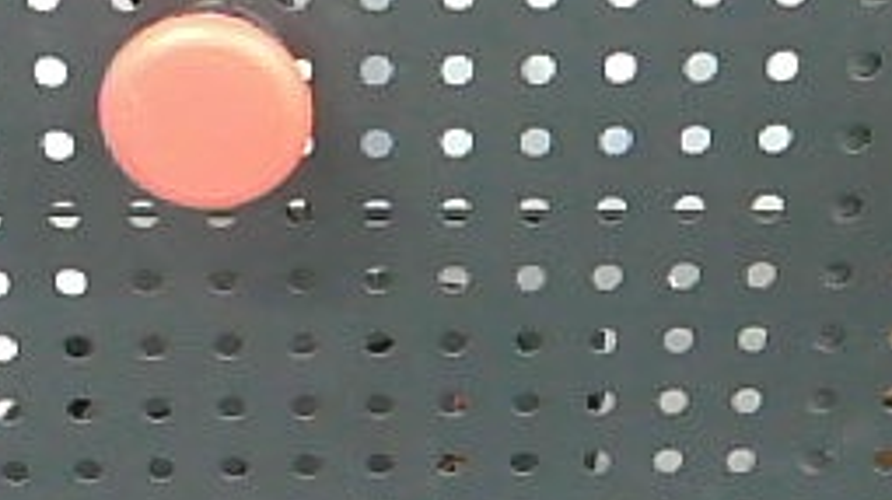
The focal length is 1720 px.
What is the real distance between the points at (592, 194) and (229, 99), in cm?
7.9
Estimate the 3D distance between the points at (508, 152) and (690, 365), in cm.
6.4
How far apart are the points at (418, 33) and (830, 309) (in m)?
0.106
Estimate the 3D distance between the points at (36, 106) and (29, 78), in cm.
0.6
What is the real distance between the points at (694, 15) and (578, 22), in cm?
2.2
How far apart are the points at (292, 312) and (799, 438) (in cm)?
11.4
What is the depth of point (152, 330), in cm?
35.9
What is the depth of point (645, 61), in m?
0.332
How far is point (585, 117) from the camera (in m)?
0.339
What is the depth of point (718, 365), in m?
0.364
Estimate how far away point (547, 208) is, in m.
0.347
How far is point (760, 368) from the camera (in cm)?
36.5
